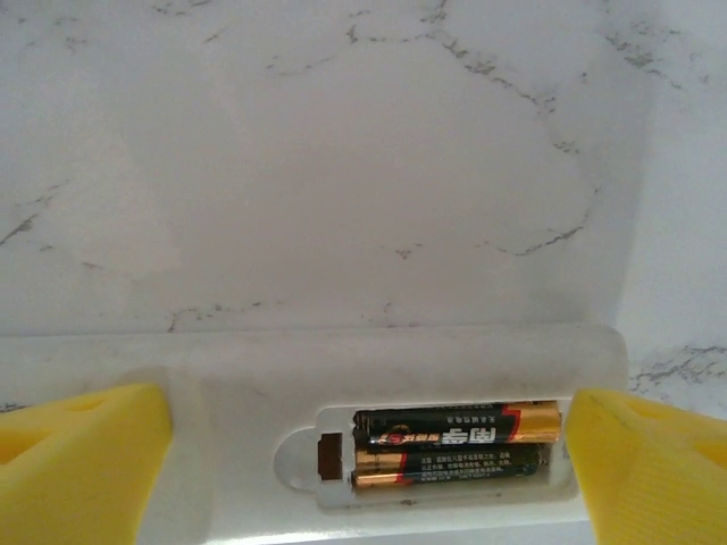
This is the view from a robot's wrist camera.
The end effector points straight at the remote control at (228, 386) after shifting 3 cm left and 1 cm up.
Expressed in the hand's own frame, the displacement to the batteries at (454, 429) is 2 cm right, 1 cm down and 0 cm back.
